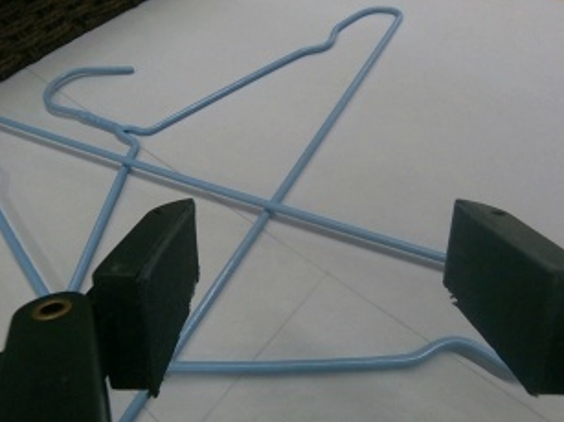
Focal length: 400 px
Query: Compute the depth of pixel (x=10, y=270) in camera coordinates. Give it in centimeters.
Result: 20.4
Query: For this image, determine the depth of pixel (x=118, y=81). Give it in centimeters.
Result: 28.9
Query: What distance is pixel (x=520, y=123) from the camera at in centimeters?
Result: 23.3
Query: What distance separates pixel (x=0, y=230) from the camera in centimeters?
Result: 21.8
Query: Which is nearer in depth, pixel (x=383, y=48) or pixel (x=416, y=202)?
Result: pixel (x=416, y=202)
